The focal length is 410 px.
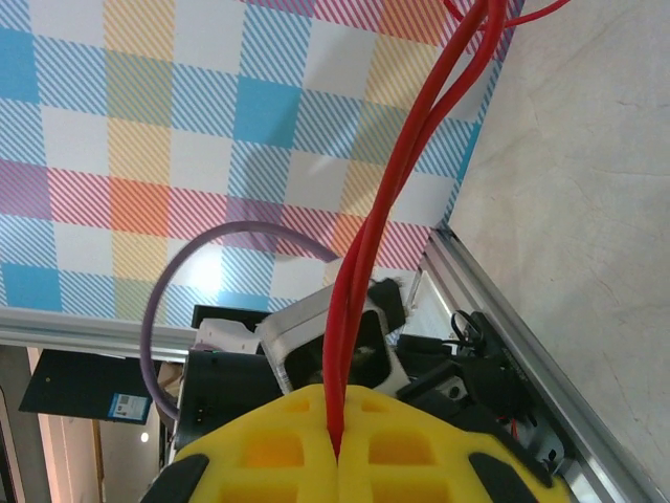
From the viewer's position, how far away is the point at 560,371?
357mm

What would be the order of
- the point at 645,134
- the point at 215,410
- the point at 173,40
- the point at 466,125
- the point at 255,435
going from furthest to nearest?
the point at 466,125, the point at 173,40, the point at 645,134, the point at 215,410, the point at 255,435

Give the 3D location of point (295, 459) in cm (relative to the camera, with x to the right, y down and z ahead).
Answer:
(-0.6, 3.5, 7.0)

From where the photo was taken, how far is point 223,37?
53.6 centimetres

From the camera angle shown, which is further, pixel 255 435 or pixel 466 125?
pixel 466 125

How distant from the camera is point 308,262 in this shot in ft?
2.290

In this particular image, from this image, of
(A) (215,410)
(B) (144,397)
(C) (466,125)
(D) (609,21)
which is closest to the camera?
(A) (215,410)

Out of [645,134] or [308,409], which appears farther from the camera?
[645,134]

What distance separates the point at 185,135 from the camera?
0.589 metres

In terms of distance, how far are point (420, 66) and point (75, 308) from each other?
0.684 metres

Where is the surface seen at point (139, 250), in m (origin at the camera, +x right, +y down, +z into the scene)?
(-0.310, -0.003, 0.667)

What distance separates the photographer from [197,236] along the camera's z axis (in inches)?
25.65

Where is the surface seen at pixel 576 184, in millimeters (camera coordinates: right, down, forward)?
(222, -61, 367)

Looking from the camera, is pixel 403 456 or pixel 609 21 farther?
pixel 609 21

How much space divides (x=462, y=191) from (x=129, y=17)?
0.499 m

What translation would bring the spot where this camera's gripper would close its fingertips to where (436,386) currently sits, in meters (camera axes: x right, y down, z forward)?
(0.050, 0.030, 0.107)

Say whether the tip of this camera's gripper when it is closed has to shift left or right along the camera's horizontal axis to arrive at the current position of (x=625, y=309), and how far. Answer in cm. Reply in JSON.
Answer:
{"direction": "right", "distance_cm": 21.6}

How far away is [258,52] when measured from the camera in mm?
547

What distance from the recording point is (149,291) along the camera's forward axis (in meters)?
0.702

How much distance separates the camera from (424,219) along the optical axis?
2.220ft

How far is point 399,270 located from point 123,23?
21.32 inches

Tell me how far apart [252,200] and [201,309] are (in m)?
0.206

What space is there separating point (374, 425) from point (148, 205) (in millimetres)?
639

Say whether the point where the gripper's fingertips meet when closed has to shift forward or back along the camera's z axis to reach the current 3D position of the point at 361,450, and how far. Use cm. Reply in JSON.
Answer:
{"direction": "back", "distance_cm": 2.7}

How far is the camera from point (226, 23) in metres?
0.529

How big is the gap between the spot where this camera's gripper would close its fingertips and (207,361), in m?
0.163

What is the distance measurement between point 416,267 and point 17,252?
65.7 centimetres
